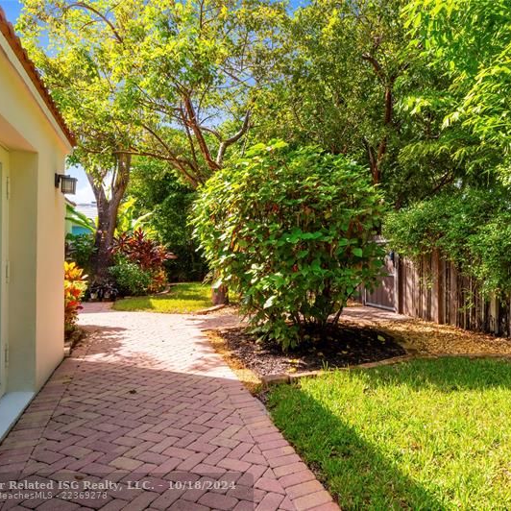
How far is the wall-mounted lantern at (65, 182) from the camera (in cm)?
488.3
